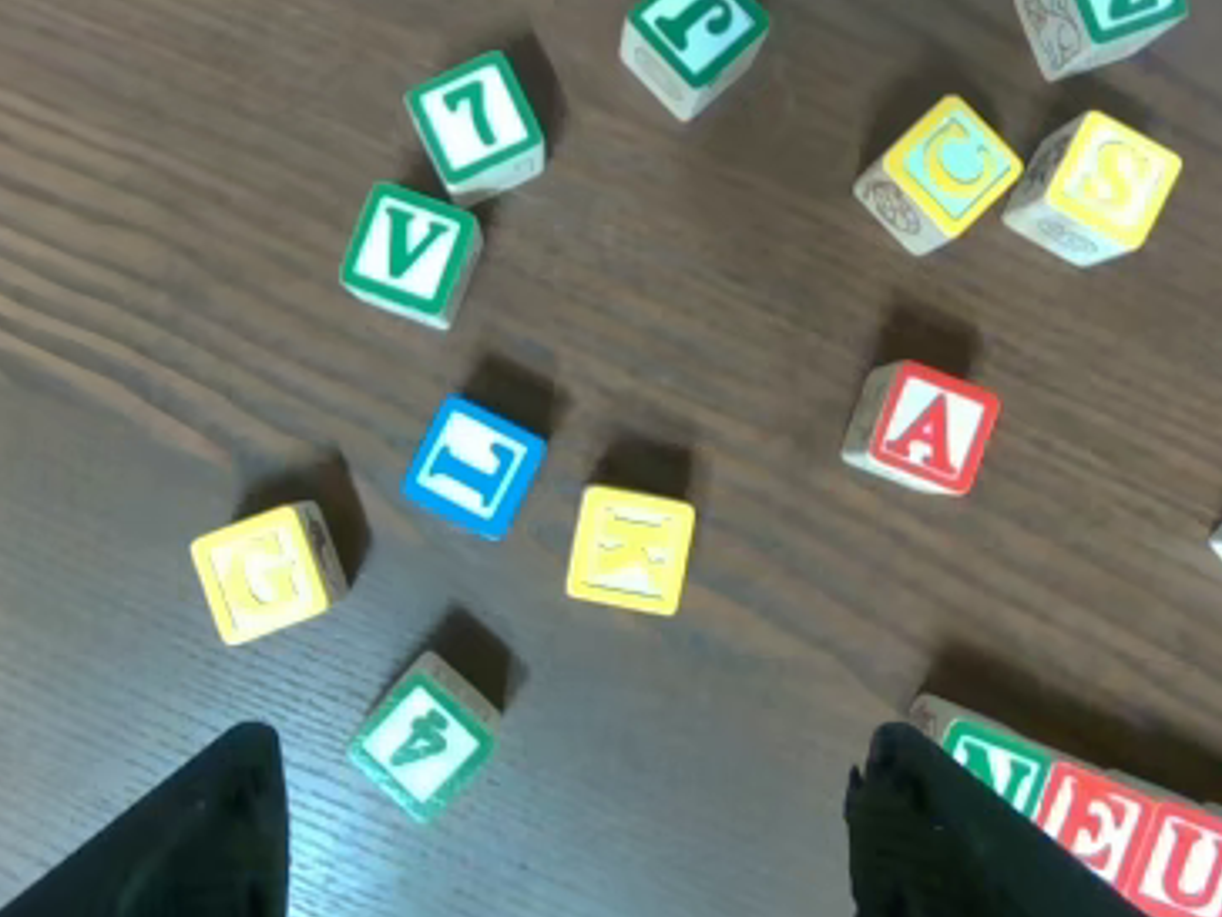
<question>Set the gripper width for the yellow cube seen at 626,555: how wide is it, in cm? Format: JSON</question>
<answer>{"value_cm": 3.1}</answer>
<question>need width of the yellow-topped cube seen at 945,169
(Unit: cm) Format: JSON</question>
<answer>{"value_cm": 3.7}</answer>
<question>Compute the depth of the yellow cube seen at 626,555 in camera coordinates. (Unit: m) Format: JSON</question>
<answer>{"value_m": 0.293}</answer>
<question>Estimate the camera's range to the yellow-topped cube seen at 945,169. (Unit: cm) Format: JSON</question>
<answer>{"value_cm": 29.8}</answer>
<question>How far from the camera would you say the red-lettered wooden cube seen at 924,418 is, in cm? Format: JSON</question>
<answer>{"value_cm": 29.5}</answer>
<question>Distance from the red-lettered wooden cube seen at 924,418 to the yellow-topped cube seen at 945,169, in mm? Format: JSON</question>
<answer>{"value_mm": 68}</answer>
